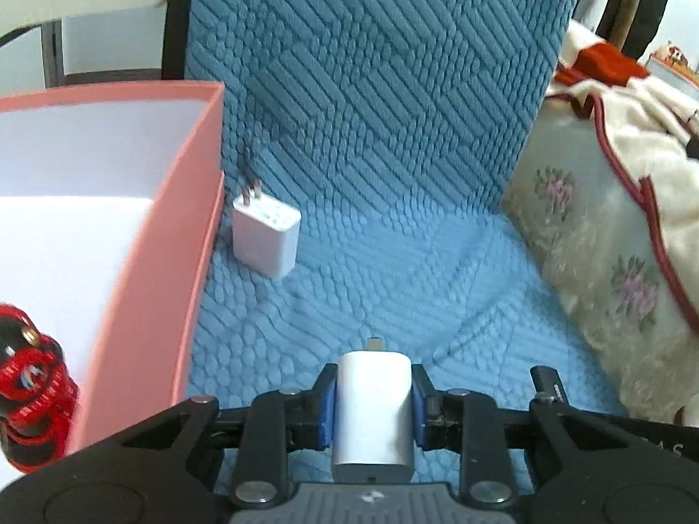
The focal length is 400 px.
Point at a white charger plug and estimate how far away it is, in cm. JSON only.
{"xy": [264, 221], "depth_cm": 27.8}
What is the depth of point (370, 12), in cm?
28.4
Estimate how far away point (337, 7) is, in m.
0.275
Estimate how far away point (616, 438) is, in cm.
7.3
